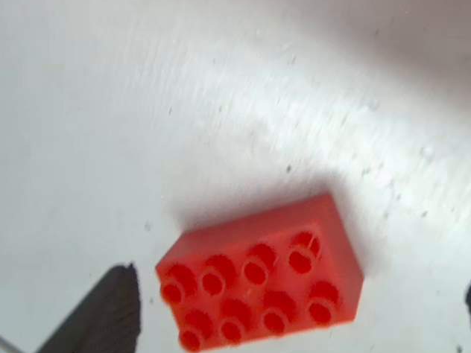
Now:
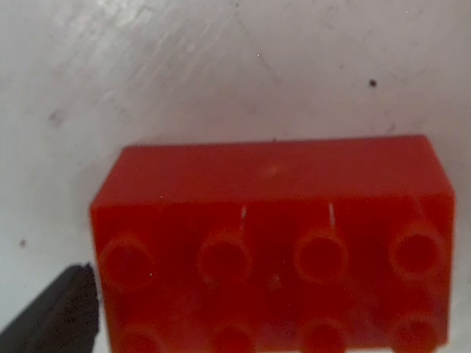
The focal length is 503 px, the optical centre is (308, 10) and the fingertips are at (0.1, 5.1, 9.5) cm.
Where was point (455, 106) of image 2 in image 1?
[340, 169]
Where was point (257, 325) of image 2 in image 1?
[239, 318]
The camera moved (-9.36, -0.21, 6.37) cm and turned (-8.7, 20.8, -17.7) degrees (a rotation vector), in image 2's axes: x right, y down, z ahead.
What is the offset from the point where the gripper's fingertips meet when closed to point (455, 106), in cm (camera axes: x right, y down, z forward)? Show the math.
Same point in image 1: (340, 169)
Lens distortion: small
Corrected for the turn = (340, 169) rotated by (8.7, -20.8, 17.7) degrees = (117, 69)
Shift in x = 117 - 455 = -338 px
Pixels from centre = 117 - 308 = -191 px
Depth = (focal length * move right - pixels from centre * move ahead) / shift = (503 * (-9.36) - (-191) * 6.37) / (-338) = (-4708.08 - (-1216.67)) / (-338) = -3491.41 / (-338) = 10.3 cm
Right of the camera = (x - centre x) * depth / focal length = (455 - 308) * 10.3 / 503 = 3.0 cm
Down from the camera = (y - centre y) * depth / focal length = (106 - 10) * 10.3 / 503 = 2.0 cm
From the fingertips = (right, down, depth) - fingertips = (3.0, 2.0, 10.3) - (0.1, 5.1, 9.5) = (2.9, -3.1, 0.8) cm
Between the fingers? no
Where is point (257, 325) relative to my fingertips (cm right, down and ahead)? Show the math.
Same point in image 1: (239, 318)
Lens distortion: small
Corrected for the turn = (239, 318) rotated by (8.7, -20.8, 17.7) degrees = (-41, 194)
Shift in x = -41 - 257 = -298 px
Pixels from centre = -41 - 308 = -349 px
Depth = (focal length * move right - pixels from centre * move ahead) / shift = (503 * (-9.36) - (-349) * 6.37) / (-298) = (-4708.08 - (-2223.13)) / (-298) = -2484.95 / (-298) = 8.3 cm
Right of the camera ≈ -0.8 cm
Down from the camera ≈ 4.9 cm
From the fingertips = (right, down, depth) - fingertips = (-0.8, 4.9, 8.3) - (0.1, 5.1, 9.5) = (-0.9, -0.2, -1.2) cm
Between the fingers? yes
